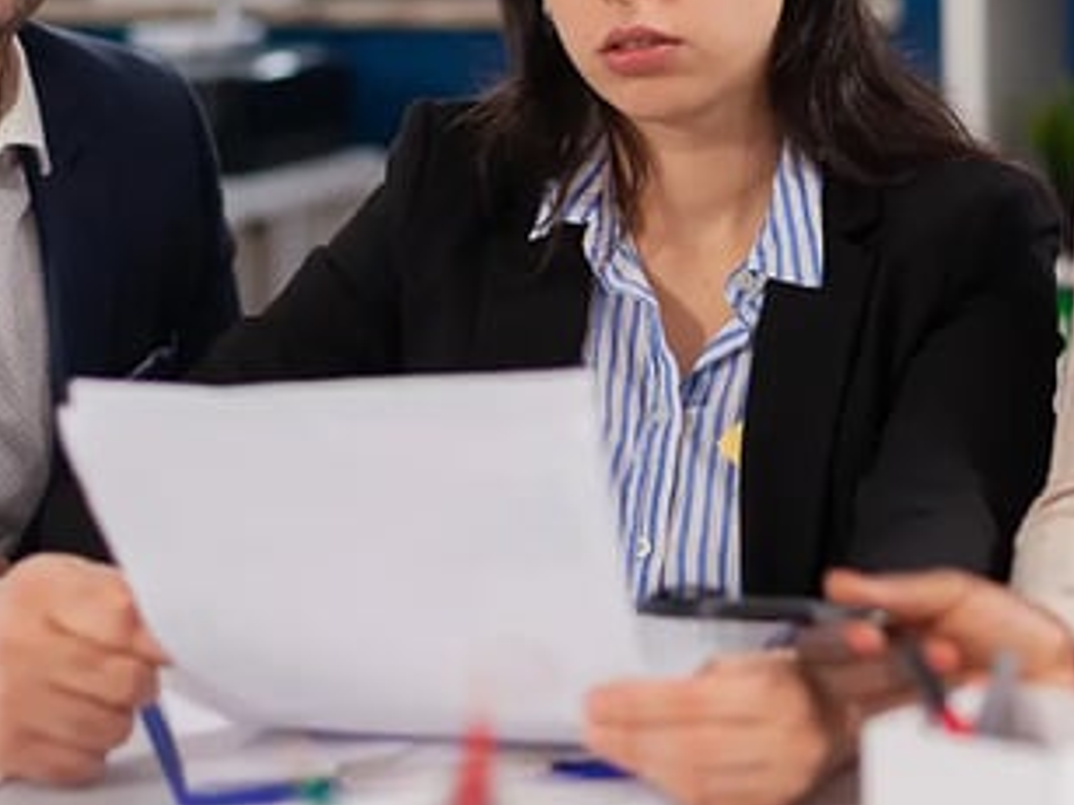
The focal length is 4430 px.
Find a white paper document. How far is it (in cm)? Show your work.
Position in the image: (372, 547)
Endpoints: (71, 463), (708, 624)
Apparent size = sqrt((708 - 71)**2 + (624 - 463)**2) = 657 px
Actual size ~ 24.1 cm
Depth = focal length * actual size / apparent size = 4430 * 24.1 / 657 = 162.5 cm
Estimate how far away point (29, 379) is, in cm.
222.3
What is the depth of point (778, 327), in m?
2.088
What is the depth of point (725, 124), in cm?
217.0
